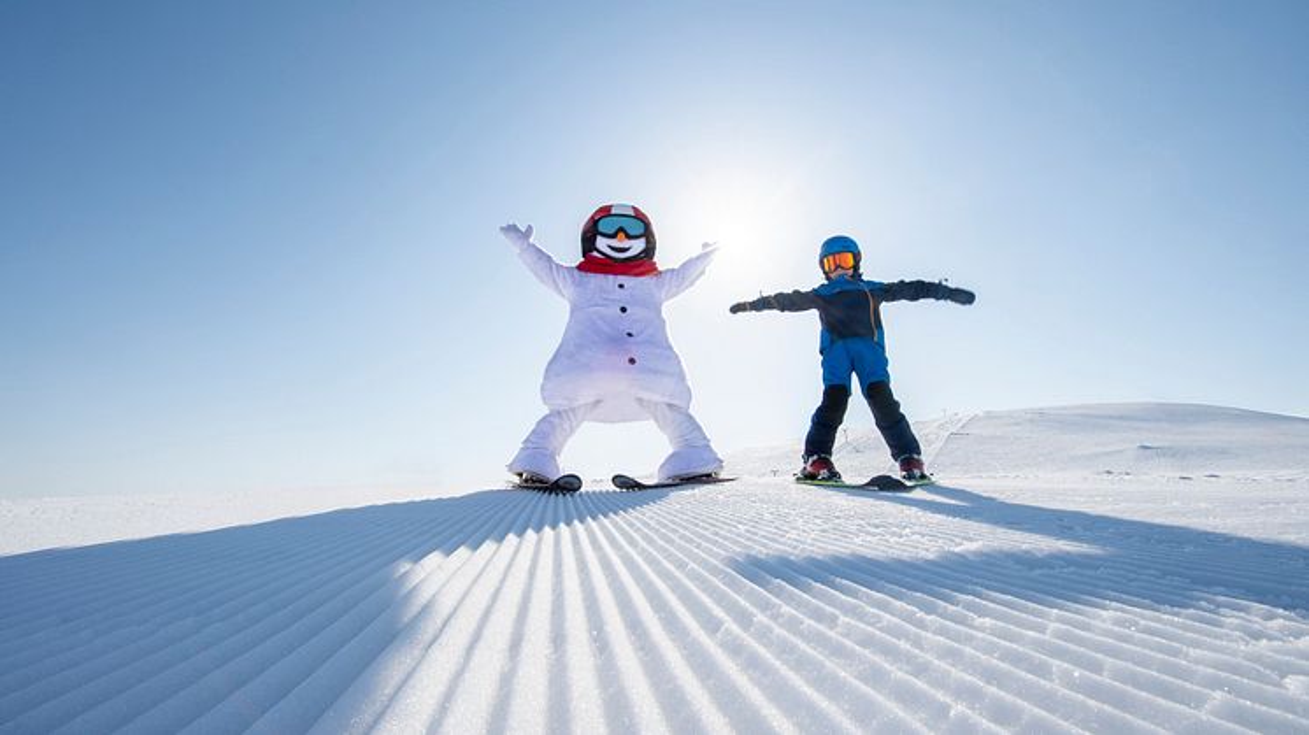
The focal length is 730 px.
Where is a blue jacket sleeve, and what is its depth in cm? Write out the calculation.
Position in the image: (918, 292)
Edges: (872, 290), (971, 293)
Span in pixels = √((971 − 872)² + (293 − 290)²) = 99 px
Actual span ≈ 53.8 cm
Distance from the camera = focal length × actual span / span in pixels = 730 × 53.8 / 99 = 396.7 cm
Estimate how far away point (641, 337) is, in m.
4.04
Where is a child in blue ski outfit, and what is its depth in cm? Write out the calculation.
Position in the image: (855, 353)
Edges: (839, 478), (843, 235)
Span in pixels = √((843 − 839)² + (478 − 235)²) = 243 px
Actual span ≈ 128.0 cm
Distance from the camera = focal length × actual span / span in pixels = 730 × 128.0 / 243 = 384.5 cm
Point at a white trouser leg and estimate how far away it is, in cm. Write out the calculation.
Position in the image: (548, 441)
Edges: (518, 472), (586, 404)
Span in pixels = √((586 − 518)² + (472 − 404)²) = 96 px
Actual span ≈ 50.9 cm
Distance from the camera = focal length × actual span / span in pixels = 730 × 50.9 / 96 = 387.1 cm
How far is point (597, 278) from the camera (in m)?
4.11
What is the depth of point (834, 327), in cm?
389.1
